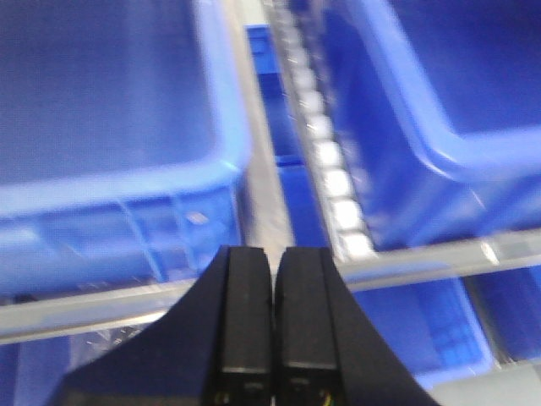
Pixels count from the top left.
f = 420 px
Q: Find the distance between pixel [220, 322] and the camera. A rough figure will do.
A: 9 cm.
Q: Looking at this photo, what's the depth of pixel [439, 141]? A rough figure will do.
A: 24 cm.
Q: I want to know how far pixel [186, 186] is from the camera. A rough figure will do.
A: 22 cm.
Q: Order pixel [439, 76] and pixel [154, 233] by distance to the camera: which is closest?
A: Pixel [154, 233].
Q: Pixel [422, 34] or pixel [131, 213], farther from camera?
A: Pixel [422, 34].
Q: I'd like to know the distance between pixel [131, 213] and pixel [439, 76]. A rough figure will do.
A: 39 cm.
